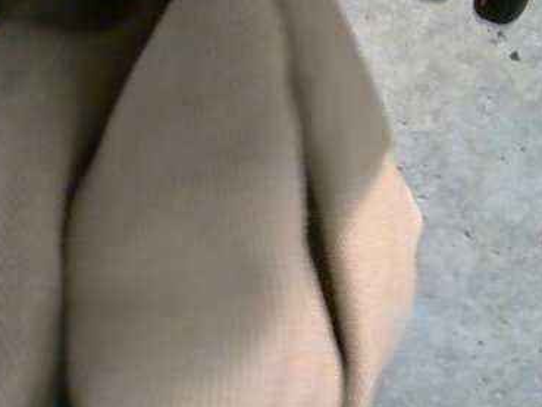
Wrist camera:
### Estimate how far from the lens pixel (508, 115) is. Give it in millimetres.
519 mm.

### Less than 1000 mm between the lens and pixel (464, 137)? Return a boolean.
true

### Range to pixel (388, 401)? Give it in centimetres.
Approximately 62 cm.

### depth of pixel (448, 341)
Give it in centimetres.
I'd estimate 59 cm.

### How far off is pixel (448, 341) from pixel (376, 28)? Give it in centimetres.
approx 32 cm

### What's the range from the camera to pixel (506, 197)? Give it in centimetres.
Maybe 54 cm.

